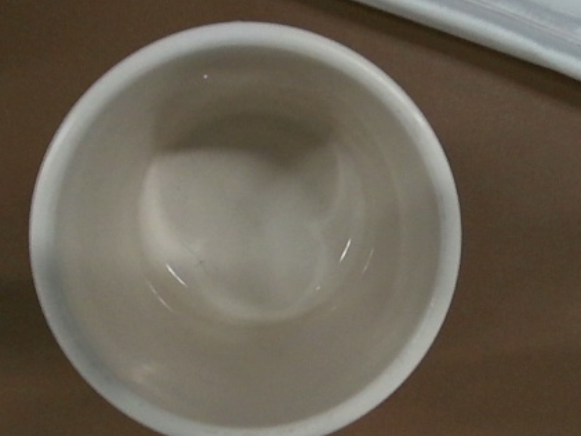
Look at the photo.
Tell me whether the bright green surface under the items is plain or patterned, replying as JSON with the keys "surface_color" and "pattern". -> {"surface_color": "brown, not bright green", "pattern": "plain"}
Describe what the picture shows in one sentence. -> An empty white cup or mug with a round rim is seen from above on a brown surface, with part of a pale, straight-edged object in the top right corner.
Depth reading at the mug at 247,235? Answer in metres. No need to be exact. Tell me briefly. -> Estimated at 0.20 m.
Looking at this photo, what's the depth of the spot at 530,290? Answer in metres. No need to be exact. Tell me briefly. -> Maybe 0.23 m.
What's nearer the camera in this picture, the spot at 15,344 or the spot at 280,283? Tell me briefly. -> I'd say the spot at 280,283.
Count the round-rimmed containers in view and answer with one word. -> One
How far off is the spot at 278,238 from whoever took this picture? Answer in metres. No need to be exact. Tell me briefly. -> Estimated at 0.20 m.
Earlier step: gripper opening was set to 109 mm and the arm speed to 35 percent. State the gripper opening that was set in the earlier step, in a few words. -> 109 mm
